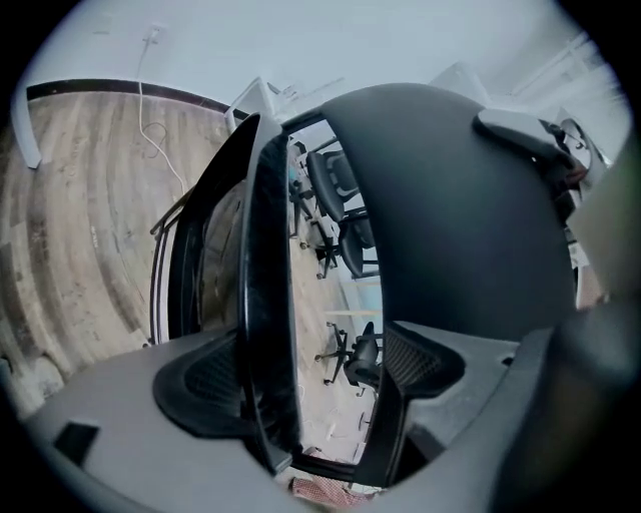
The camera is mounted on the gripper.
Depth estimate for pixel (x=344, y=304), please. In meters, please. 2.160
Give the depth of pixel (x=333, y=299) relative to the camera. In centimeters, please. 188.1
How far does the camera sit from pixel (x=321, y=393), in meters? 1.240
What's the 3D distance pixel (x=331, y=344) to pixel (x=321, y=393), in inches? 21.9
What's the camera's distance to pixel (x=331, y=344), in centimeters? 161.1
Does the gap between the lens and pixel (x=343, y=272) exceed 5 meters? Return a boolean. false
